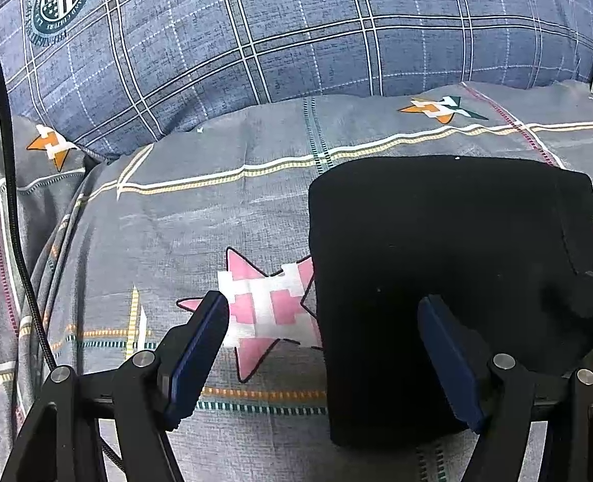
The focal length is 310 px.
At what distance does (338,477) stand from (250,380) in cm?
7.6

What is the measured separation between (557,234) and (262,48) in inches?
14.34

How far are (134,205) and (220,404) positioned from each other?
0.217m

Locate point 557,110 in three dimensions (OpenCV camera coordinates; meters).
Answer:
(0.372, -0.184, 0.301)

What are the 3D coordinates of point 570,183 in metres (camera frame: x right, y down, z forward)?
(0.186, -0.036, 0.149)

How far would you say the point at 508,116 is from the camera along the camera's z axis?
11.50 inches

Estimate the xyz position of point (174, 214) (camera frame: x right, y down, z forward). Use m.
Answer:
(-0.111, -0.022, 0.267)

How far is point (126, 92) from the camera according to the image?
332 mm

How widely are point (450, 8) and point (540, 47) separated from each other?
8.04 inches

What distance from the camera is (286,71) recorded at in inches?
14.09

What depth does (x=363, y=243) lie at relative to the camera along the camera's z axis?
15.4 centimetres

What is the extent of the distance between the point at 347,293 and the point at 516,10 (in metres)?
0.525

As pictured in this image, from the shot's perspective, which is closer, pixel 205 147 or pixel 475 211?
pixel 475 211

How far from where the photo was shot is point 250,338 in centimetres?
18.7

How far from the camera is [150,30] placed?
0.294 meters

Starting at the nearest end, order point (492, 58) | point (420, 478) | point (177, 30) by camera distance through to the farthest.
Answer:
point (420, 478), point (177, 30), point (492, 58)

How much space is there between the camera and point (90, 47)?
0.940ft

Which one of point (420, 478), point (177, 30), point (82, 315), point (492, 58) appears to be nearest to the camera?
point (420, 478)

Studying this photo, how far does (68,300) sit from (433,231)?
301mm

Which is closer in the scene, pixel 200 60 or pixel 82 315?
pixel 82 315

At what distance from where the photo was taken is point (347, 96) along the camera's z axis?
0.373 m

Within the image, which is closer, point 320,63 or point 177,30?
point 177,30

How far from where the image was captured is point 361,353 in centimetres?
13.1
